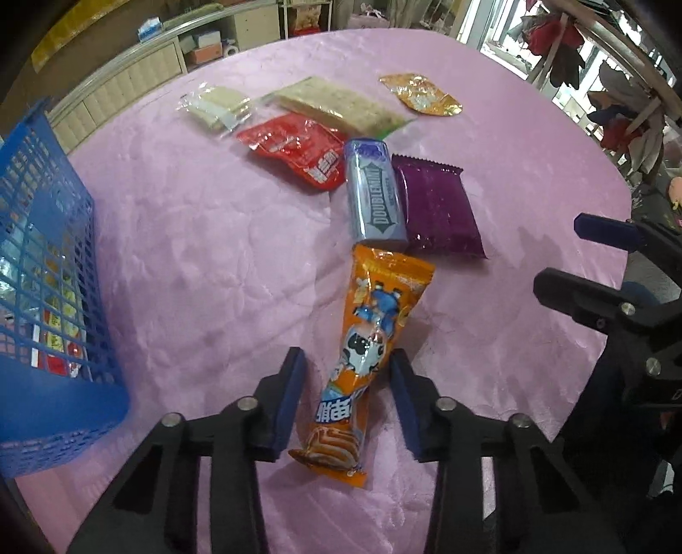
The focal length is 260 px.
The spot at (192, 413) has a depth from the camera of 109 millimeters.
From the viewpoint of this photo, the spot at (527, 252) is 154 millimeters away.
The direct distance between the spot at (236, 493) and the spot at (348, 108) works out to 232 millimeters.
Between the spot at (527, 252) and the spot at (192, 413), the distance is 236 millimeters.
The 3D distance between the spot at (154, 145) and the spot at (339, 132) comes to 179 millimeters.
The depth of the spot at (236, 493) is 42 millimeters.
